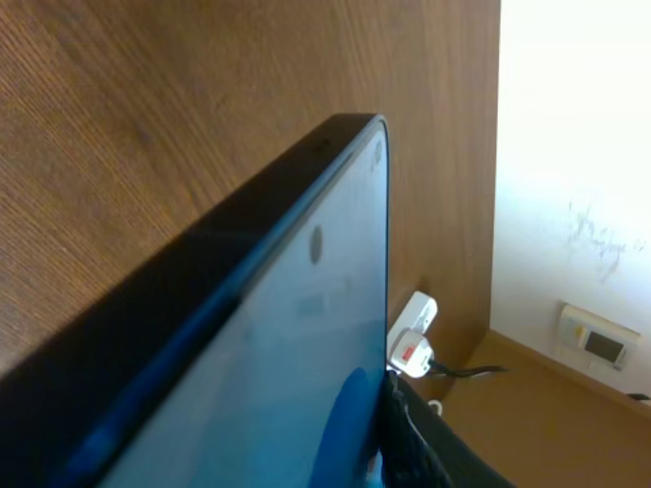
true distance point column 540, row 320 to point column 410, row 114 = 62 cm
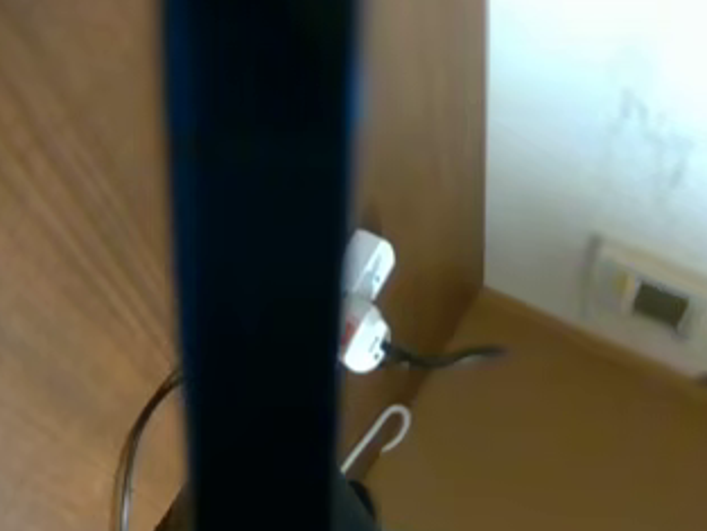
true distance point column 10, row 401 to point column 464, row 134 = 52 cm
